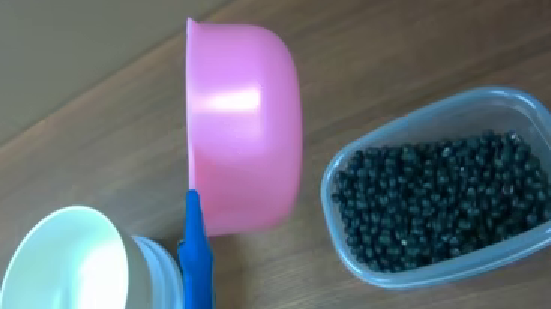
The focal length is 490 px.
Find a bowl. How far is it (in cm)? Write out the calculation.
Position in the image: (502, 110)
Endpoints: (423, 109), (483, 270)
Size in pixels = sqrt((483 - 423)**2 + (270 - 109)**2) = 172 px
Real size ~ 12.0 cm
Depth = focal length * real size / size in pixels = 490 * 12.0 / 172 = 34.2 cm
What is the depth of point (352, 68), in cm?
48.1
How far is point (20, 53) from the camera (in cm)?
61.1
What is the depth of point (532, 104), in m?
0.315
